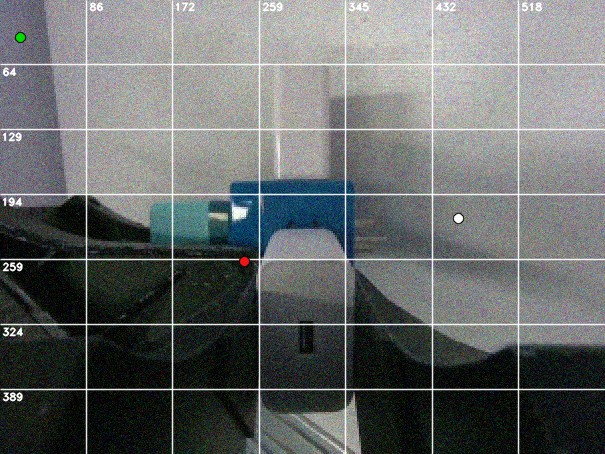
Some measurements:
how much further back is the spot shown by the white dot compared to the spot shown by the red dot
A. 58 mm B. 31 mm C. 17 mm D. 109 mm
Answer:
B
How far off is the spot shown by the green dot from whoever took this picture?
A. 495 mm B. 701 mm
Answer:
A
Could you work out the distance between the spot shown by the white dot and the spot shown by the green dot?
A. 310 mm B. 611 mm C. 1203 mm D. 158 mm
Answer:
B
